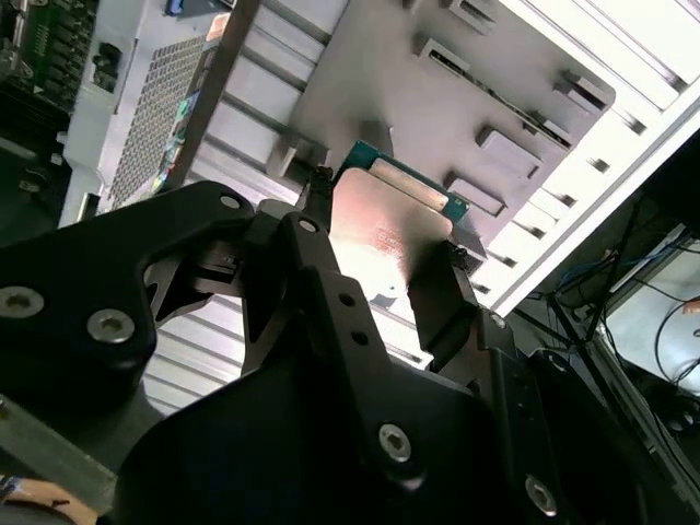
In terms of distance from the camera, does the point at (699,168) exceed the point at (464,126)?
yes
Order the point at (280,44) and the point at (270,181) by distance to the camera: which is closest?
the point at (280,44)
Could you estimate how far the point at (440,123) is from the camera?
about 14.0 inches
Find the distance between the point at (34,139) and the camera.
about 13.9 inches
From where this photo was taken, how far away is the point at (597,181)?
about 15.2 inches
